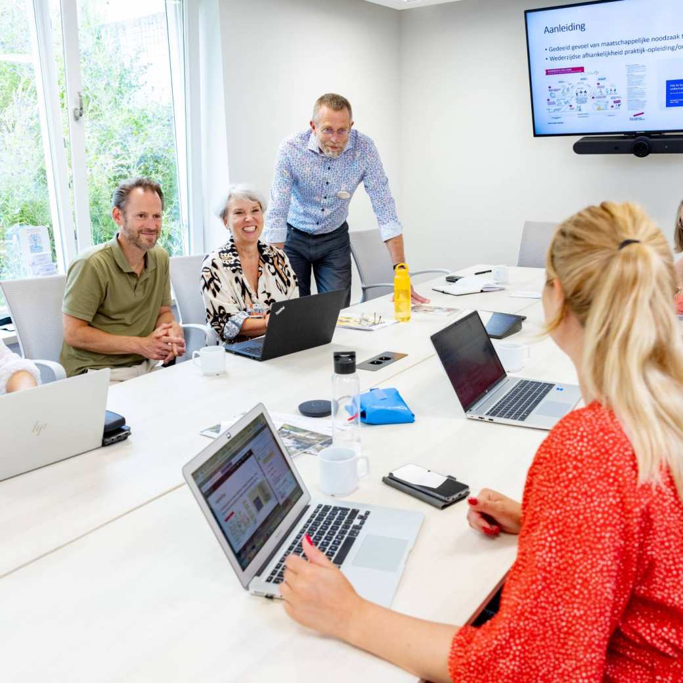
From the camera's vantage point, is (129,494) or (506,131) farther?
(506,131)

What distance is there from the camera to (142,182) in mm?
3004

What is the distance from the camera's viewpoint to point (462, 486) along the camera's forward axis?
1.54m

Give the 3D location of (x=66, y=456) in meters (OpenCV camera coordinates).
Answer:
(-0.65, 0.27, 1.73)

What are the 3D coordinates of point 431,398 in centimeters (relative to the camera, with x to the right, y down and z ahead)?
(26, 16, 212)

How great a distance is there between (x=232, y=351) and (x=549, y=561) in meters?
1.89

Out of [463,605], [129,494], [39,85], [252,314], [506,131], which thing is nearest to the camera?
[463,605]

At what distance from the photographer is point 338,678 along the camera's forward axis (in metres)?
1.01

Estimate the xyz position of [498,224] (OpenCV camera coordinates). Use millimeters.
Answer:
(1215, -905, 5668)

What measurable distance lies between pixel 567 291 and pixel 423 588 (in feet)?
1.78

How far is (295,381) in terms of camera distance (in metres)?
2.29

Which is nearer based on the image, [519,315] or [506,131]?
[519,315]

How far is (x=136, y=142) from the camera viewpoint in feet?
13.7

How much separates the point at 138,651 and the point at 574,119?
186 inches

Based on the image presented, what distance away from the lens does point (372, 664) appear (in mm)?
1037

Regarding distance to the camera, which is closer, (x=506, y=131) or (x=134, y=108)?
(x=134, y=108)

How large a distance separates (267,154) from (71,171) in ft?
4.41

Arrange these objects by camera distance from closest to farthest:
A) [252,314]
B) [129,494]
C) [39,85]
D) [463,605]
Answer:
[463,605], [129,494], [252,314], [39,85]

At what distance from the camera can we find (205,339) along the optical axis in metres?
3.25

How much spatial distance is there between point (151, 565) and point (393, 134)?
508 centimetres

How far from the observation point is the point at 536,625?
87 centimetres

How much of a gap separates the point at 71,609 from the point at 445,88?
5224 millimetres

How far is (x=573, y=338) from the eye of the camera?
1042 millimetres
